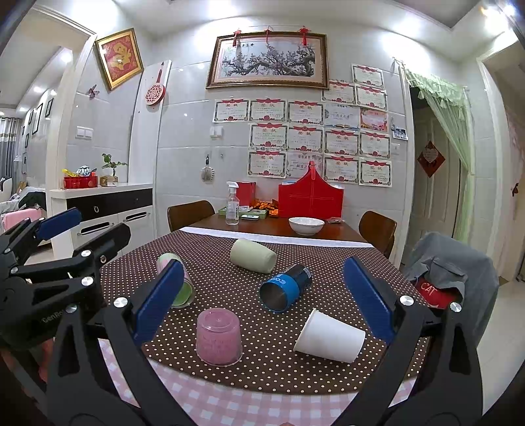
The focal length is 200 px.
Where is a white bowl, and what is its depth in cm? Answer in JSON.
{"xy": [303, 225], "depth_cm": 87.0}
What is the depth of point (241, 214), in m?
1.210
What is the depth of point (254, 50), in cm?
133.9
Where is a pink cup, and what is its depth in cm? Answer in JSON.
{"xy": [219, 345], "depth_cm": 20.3}
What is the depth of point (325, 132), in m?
1.368
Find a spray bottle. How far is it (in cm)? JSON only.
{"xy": [232, 207], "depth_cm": 101.9}
